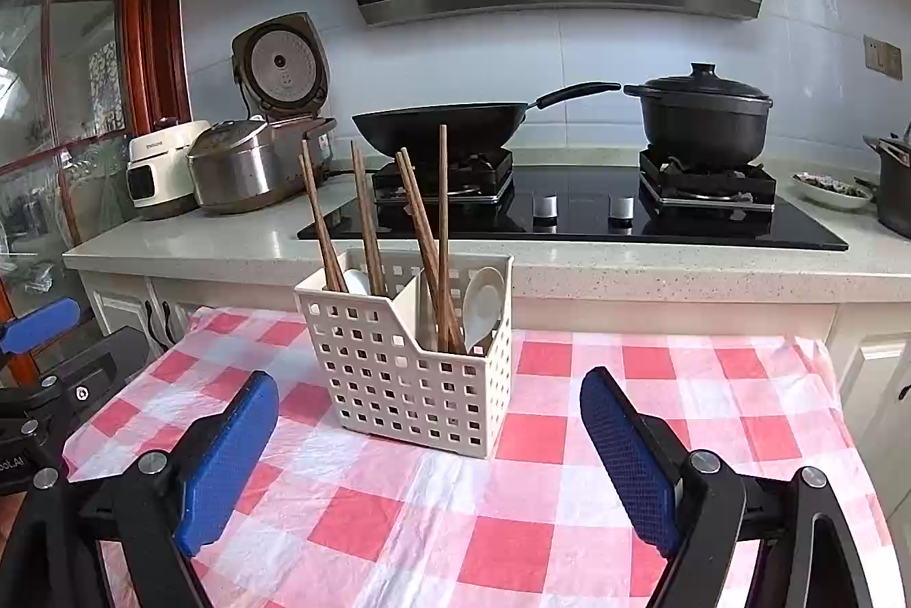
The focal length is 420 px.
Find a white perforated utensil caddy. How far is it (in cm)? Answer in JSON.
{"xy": [391, 385], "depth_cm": 31.5}
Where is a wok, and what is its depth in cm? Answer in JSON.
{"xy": [474, 126], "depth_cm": 61.4}
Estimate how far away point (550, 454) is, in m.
0.313
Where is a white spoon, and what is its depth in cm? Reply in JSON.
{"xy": [482, 305], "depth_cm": 33.7}
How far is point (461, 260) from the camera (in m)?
0.339
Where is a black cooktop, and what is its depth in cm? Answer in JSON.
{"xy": [581, 190], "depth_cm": 67.0}
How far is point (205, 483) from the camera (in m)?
0.073
